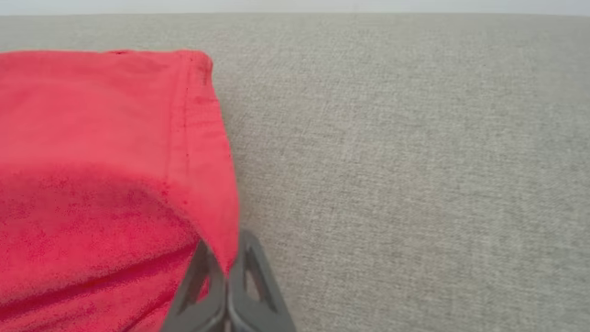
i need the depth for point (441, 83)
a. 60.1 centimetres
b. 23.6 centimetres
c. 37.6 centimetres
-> b.
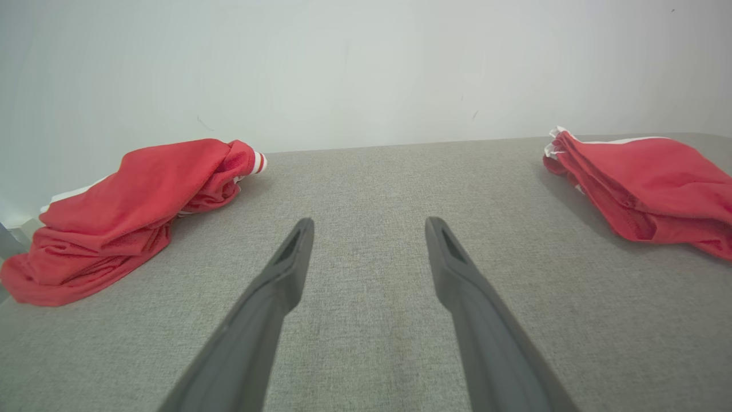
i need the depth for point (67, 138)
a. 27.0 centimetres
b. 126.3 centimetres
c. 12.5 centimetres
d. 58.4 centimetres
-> d.
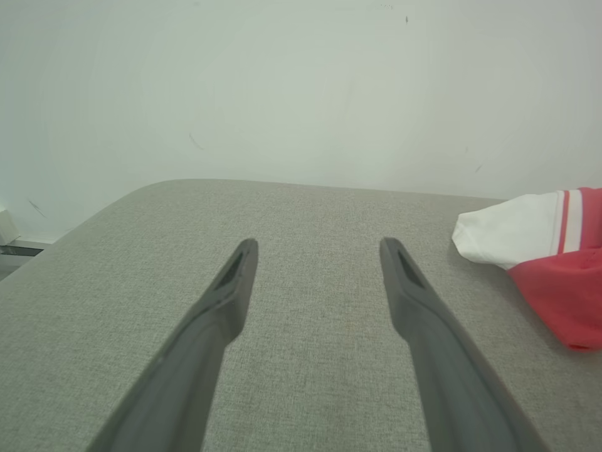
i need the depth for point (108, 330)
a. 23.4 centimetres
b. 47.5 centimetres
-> a.
